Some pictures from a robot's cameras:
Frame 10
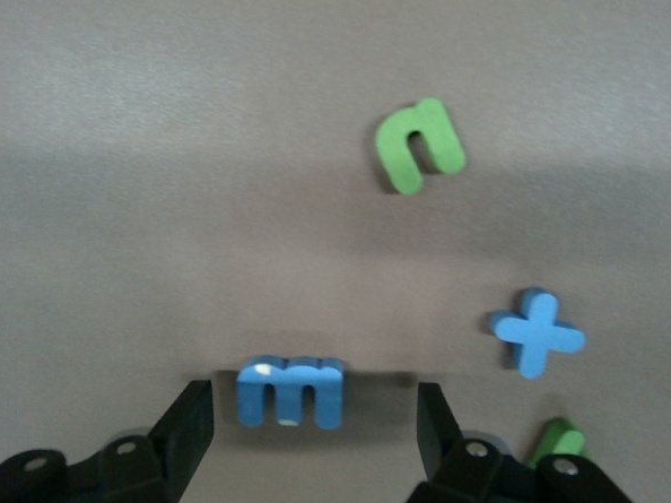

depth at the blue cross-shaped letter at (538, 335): 0.143 metres
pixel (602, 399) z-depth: 0.155 metres
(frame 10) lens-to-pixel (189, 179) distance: 0.144 metres
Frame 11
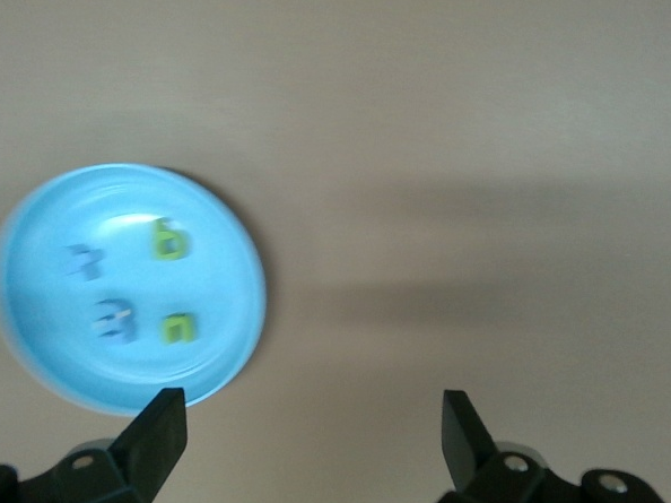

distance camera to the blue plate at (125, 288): 0.353 metres
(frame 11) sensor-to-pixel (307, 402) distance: 0.384 metres
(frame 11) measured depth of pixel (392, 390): 0.384 metres
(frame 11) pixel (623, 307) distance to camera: 0.375 metres
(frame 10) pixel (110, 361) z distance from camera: 0.159 metres
